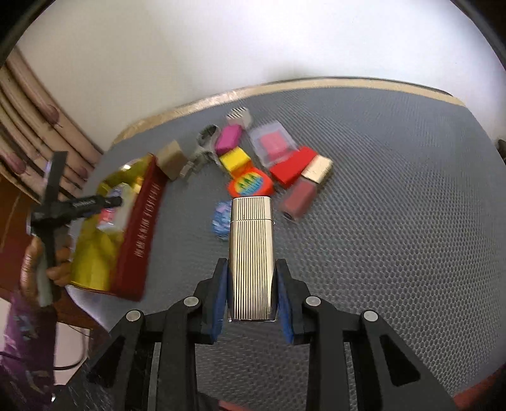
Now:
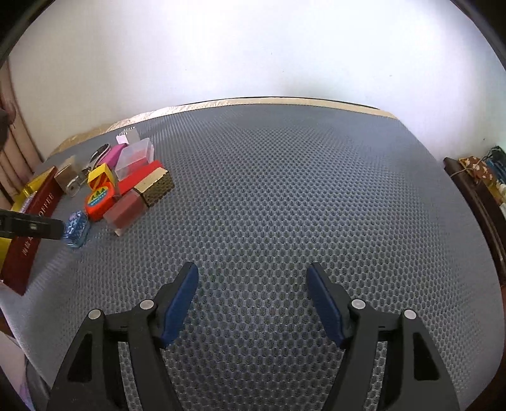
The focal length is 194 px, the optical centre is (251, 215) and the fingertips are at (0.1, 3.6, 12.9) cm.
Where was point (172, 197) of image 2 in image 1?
[340, 186]
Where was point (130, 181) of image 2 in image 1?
[287, 168]
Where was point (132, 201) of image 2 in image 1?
[309, 189]
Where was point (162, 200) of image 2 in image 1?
[328, 187]
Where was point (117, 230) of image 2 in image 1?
[295, 219]
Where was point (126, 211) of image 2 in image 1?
[306, 198]
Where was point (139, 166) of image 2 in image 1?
[283, 152]
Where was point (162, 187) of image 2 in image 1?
[326, 176]
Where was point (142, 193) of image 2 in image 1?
[316, 180]
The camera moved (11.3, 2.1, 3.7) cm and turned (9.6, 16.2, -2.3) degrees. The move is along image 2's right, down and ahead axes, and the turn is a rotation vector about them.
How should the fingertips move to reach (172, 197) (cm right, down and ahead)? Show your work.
Match in image 1: (340, 186)
Lens distortion: too large to triangulate
Depth by eye ≈ 18.2 cm
Right of the camera ≈ -7.8 cm
Down from the camera ≈ -1.8 cm
Offset = (right, down, depth) − fingertips = (-7.8, -1.8, 18.2) − (0.1, 3.6, 12.9) = (-7.9, -5.4, 5.3) cm
If I closed now, would that point be between the fingertips? no
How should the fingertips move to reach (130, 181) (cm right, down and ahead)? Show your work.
Match in image 1: (287, 168)
Lens distortion: too large to triangulate
Depth by eye ≈ 17.9 cm
Right of the camera ≈ -13.1 cm
Down from the camera ≈ -3.6 cm
Offset = (right, down, depth) − fingertips = (-13.1, -3.6, 17.9) − (0.1, 3.6, 12.9) = (-13.2, -7.2, 5.0) cm
If I closed now, would that point be between the fingertips? no
